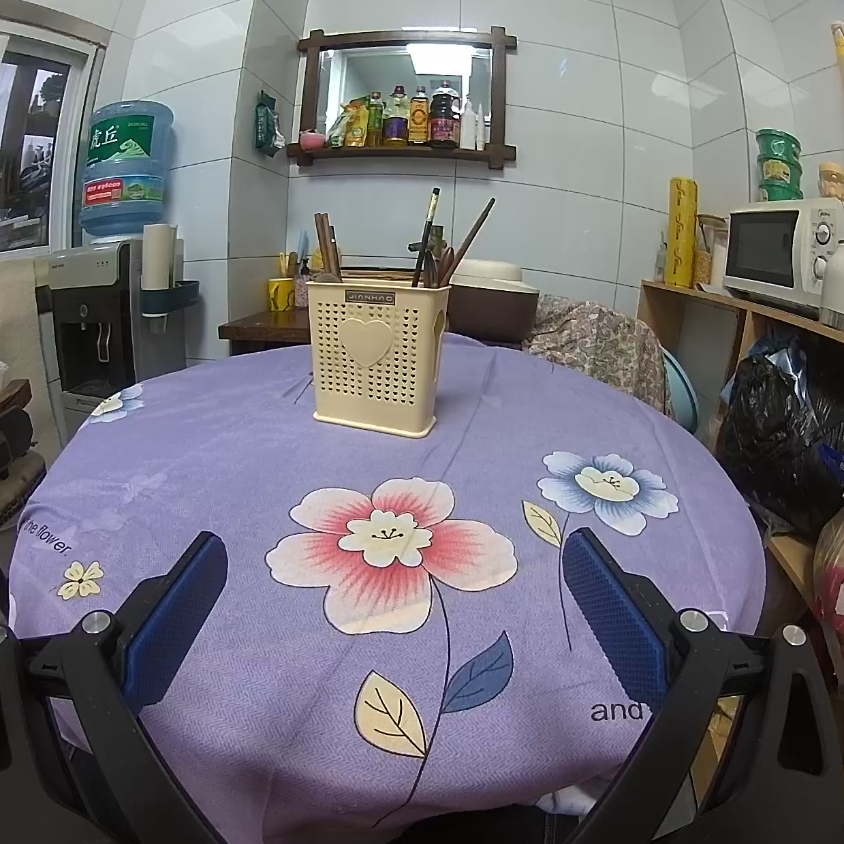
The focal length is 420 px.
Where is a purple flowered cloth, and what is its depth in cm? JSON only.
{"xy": [381, 670], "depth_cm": 18.2}
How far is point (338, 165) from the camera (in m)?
1.280
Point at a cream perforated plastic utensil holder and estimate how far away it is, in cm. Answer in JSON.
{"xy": [377, 332], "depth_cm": 41.0}
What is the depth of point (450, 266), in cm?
41.6
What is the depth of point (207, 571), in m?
0.095
